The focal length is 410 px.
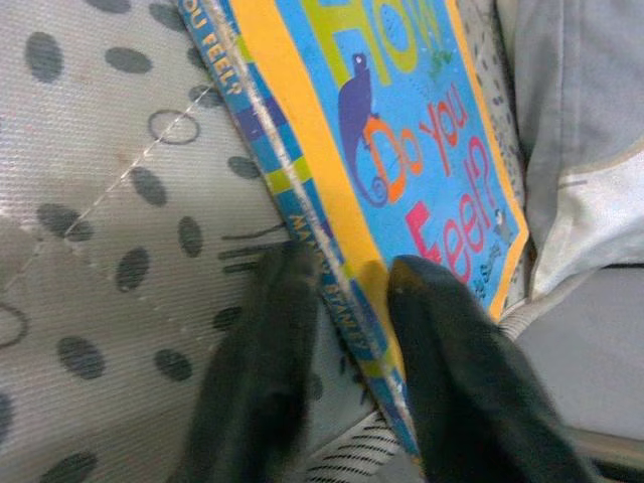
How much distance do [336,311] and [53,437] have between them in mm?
65

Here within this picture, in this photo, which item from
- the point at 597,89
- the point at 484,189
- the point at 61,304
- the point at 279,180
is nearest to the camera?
the point at 61,304

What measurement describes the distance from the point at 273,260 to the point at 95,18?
0.193 feet

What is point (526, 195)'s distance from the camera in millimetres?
293

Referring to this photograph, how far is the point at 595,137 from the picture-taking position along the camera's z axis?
0.258 m

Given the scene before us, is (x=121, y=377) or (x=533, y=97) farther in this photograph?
(x=533, y=97)

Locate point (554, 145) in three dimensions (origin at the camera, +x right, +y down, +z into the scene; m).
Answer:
(0.154, -0.064, 0.273)

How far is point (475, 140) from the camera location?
20.5 cm

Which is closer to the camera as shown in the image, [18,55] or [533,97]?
[18,55]

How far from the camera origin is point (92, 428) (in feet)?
0.217

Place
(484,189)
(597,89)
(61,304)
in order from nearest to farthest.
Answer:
(61,304)
(484,189)
(597,89)

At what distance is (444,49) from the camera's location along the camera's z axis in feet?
0.602

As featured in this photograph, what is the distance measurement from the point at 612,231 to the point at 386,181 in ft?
0.674

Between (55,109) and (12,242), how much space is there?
24 mm

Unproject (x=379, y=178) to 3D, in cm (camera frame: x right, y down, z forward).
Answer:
(1.6, -1.9, 12.5)

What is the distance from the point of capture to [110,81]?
7.6 cm

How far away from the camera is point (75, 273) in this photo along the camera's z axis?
0.068 m

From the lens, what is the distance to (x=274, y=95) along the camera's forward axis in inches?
3.80

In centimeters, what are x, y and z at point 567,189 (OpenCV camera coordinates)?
(15.9, -3.3, 26.8)

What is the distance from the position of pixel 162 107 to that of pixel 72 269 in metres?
0.037

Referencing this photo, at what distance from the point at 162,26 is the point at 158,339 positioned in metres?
0.065

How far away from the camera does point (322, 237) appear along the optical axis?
0.103 m

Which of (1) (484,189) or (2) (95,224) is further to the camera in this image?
(1) (484,189)
